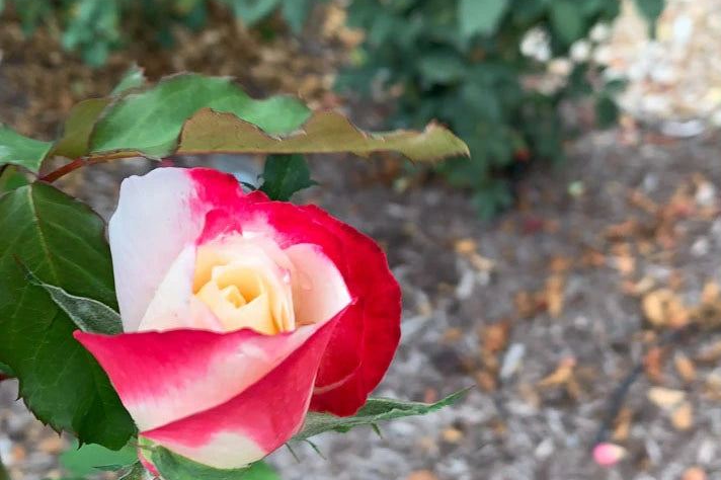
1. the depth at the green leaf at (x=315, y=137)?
316 millimetres
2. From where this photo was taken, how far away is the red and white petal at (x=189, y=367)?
285 millimetres
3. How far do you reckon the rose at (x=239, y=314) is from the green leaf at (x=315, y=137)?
52 millimetres
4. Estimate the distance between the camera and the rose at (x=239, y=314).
289 millimetres
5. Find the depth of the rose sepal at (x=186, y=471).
304 millimetres
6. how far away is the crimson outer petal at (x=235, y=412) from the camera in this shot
289 millimetres
